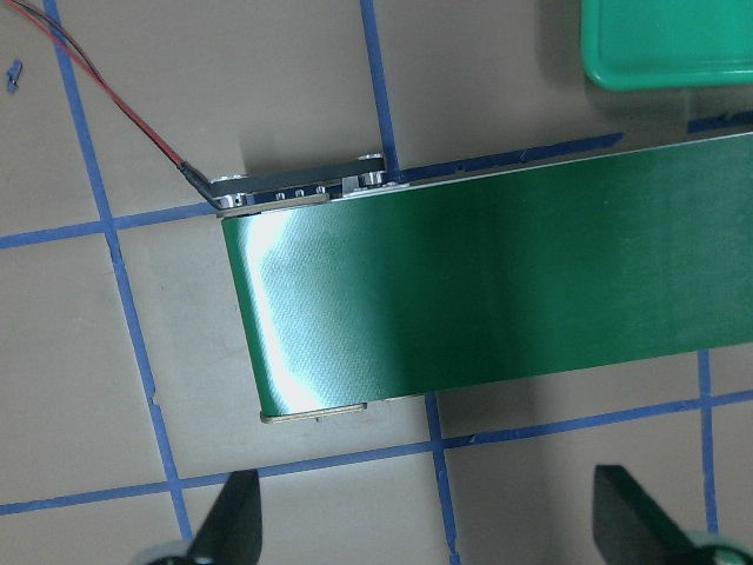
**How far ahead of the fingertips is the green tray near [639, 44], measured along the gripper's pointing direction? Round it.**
11 in

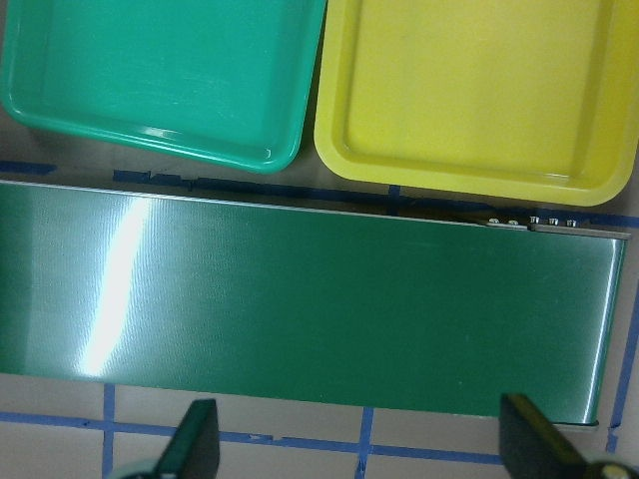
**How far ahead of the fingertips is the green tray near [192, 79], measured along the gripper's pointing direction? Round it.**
10 in

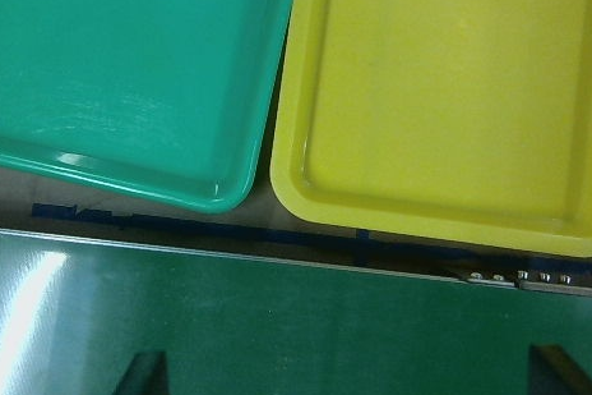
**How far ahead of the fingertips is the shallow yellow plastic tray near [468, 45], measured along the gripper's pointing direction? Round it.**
12 in

